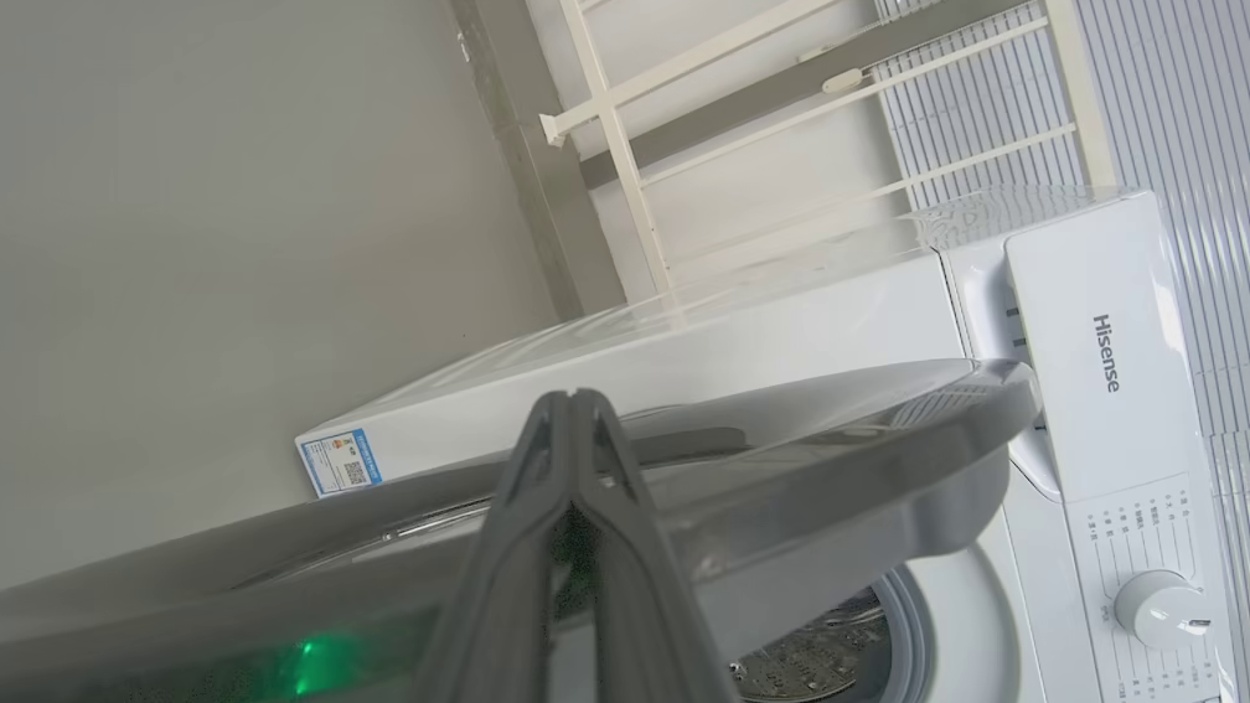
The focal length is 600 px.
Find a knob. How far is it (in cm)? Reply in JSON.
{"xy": [1160, 606], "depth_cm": 35.3}
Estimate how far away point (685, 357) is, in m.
0.426
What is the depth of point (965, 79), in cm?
79.5
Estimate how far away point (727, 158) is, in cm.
97.2
